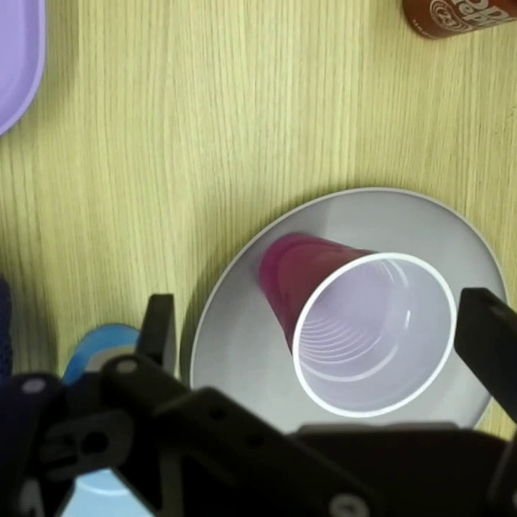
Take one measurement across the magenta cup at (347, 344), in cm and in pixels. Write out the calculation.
Physical size: about 8.6 cm
Endpoints: (334, 413), (367, 250)
Size in the image = sqrt((367 - 334)^2 + (413 - 250)^2) = 166 px
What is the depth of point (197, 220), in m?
0.363
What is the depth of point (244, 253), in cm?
36.8
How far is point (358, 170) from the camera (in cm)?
38.3
